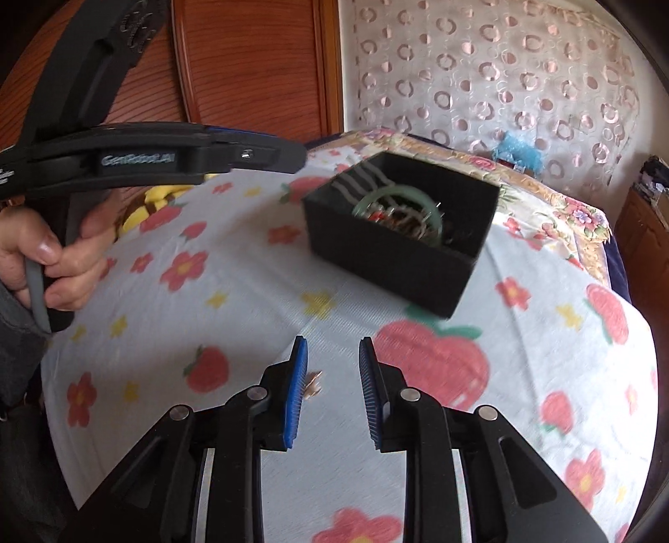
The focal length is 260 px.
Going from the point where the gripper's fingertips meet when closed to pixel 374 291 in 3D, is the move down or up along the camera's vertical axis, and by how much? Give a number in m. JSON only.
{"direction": "up", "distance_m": 0.029}

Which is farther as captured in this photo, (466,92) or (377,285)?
(466,92)

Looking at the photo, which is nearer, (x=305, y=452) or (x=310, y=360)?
(x=305, y=452)

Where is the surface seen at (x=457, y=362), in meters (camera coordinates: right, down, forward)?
(0.079, 0.051, 0.145)

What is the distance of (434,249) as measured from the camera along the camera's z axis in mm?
136

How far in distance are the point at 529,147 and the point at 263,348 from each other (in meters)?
2.047

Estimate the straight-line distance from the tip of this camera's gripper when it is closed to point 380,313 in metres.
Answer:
0.058

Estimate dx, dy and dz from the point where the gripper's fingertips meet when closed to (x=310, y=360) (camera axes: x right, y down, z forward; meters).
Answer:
(-0.015, 0.013, 0.025)

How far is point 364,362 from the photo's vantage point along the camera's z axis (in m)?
0.103

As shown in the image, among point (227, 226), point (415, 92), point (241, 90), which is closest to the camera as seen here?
point (227, 226)

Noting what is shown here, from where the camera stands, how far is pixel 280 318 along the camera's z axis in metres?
0.178

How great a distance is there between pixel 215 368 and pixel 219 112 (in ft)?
3.086

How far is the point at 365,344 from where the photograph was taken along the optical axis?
0.113 meters

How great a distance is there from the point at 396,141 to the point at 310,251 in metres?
1.206

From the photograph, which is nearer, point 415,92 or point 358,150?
point 358,150

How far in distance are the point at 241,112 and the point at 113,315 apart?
36.46 inches

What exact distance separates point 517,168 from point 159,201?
1.894 m

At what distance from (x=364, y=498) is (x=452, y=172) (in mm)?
262

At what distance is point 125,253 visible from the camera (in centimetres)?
25.5

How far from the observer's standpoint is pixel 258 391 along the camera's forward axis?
73 mm

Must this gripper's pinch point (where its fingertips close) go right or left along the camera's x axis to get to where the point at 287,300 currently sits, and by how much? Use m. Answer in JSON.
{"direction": "left", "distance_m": 0.035}

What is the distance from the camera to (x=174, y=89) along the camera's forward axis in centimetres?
55.1

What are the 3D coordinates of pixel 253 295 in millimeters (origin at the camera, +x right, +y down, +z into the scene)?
(-62, 10, 194)

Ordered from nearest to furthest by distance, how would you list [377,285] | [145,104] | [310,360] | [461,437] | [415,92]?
[461,437], [310,360], [377,285], [145,104], [415,92]

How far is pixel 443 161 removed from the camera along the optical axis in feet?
3.414

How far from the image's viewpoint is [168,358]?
156mm

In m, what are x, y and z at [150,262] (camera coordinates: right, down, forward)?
(-0.205, -0.021, 0.235)
